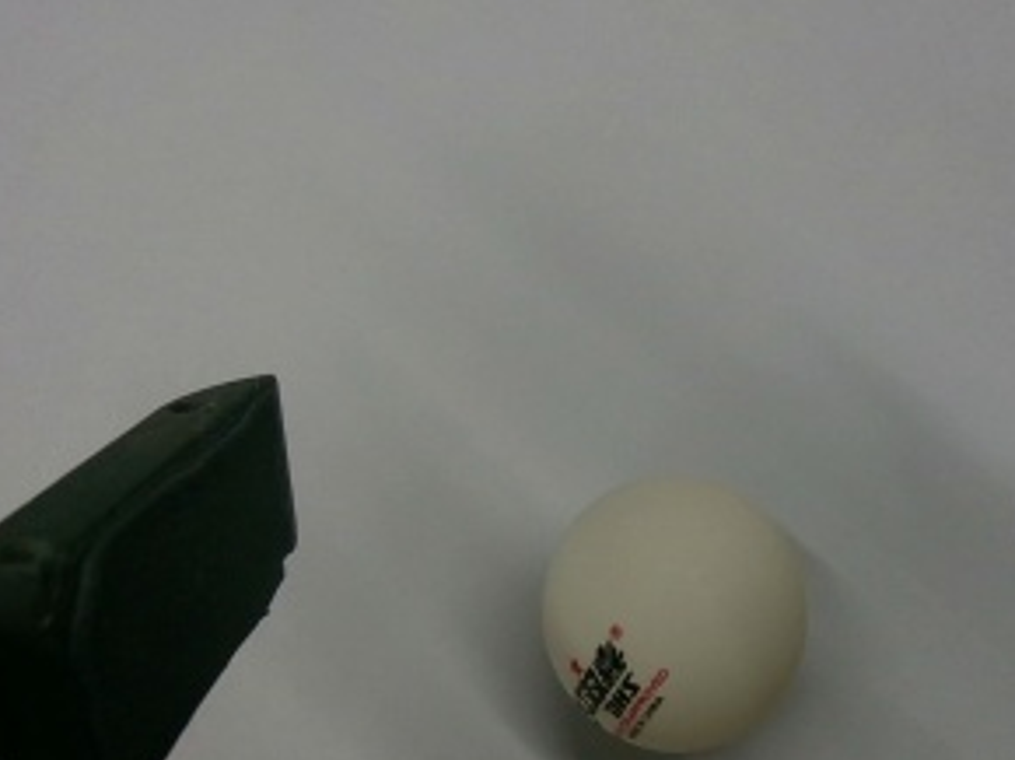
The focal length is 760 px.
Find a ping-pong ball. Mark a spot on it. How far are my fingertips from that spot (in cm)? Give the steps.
Where the fingertips would meet: pixel (653, 400), depth ≈ 11.2 cm
Ping-pong ball: pixel (673, 611), depth ≈ 9.8 cm
Ahead = object depth - fingertip depth = 9.8 - 11.2 = -1.4 cm
Right of the fingertips ≈ 0.1 cm
Down from the fingertips ≈ 2.6 cm
Distance = √(ahead² + right² + down²) = √((-1.4)² + 0.1² + 2.6²) = 3.0 cm
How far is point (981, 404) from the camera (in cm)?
15.3
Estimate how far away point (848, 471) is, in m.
0.146
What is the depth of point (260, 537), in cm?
8.0
